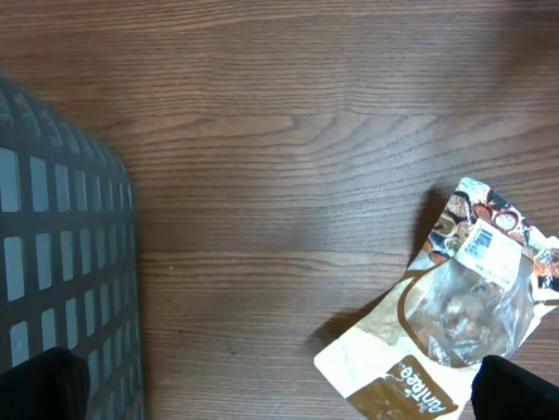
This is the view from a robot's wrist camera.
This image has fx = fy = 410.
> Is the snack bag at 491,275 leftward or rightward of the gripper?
right
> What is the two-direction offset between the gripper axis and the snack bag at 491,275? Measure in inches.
right: 6.8 and down: 4.1
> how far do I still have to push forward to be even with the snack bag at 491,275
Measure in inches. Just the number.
8.0
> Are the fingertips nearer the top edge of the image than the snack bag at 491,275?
no
